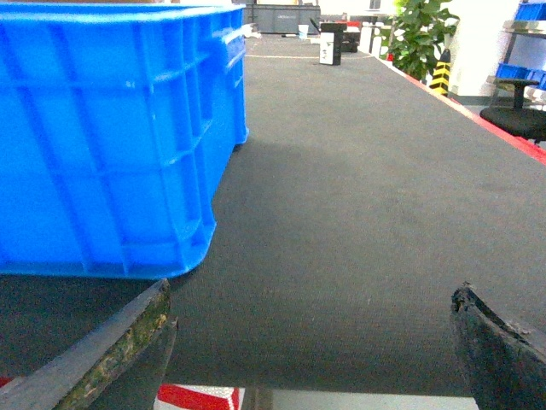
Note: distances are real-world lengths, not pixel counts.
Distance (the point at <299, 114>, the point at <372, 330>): 0.502 m
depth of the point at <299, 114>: 0.655 m
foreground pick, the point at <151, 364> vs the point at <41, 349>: the point at <151, 364>
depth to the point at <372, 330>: 0.229 m
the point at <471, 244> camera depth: 0.296 m
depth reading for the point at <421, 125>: 0.605 m
